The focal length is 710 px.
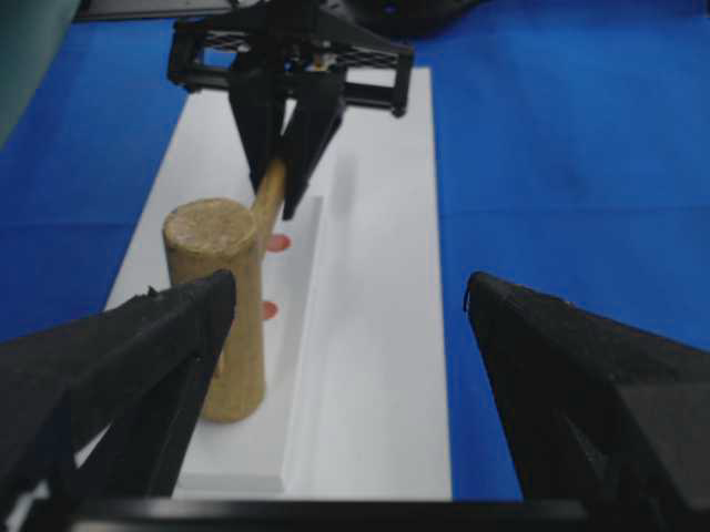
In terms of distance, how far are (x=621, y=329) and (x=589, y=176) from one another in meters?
0.47

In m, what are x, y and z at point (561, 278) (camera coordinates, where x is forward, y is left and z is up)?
(0.476, -0.147, -0.011)

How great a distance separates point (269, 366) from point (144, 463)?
11.22 inches

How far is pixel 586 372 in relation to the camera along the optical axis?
0.325 feet

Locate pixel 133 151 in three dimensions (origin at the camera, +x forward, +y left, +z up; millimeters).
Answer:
(608, 181, 96)

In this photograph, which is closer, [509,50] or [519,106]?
[519,106]

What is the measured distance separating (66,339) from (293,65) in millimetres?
308

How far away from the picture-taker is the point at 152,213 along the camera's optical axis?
1.784ft

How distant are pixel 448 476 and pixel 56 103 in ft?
1.70

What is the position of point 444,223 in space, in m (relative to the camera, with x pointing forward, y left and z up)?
(0.521, -0.074, 0.029)

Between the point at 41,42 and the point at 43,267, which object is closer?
the point at 43,267

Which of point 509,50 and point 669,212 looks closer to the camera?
point 669,212

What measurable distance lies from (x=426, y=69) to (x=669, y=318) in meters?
0.34

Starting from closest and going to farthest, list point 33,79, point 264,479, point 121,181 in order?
1. point 264,479
2. point 121,181
3. point 33,79

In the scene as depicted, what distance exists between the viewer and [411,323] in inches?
17.74

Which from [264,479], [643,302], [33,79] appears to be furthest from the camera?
[33,79]

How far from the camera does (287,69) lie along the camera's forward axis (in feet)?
1.29

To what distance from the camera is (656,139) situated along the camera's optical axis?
582 mm

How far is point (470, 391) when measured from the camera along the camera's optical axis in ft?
1.36

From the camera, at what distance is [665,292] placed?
462mm

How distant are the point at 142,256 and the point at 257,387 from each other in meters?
0.18

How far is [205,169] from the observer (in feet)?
1.91

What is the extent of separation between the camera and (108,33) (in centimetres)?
76.7
